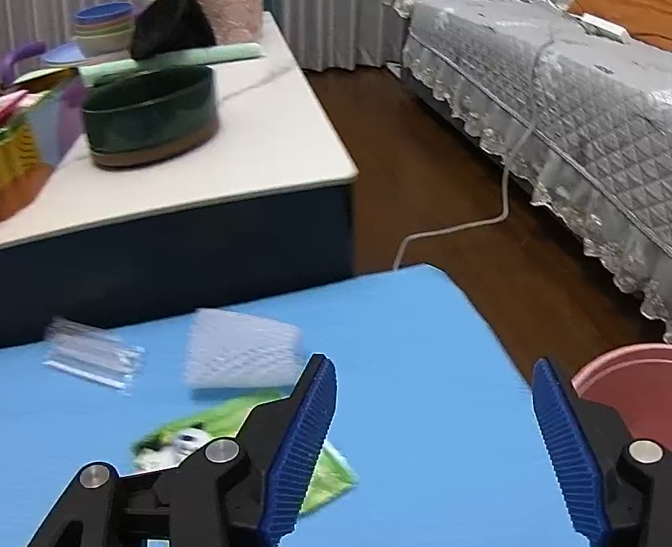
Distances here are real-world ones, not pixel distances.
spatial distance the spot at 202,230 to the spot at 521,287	67.9 cm
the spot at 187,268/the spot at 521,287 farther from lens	the spot at 521,287
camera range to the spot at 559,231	96.3 cm
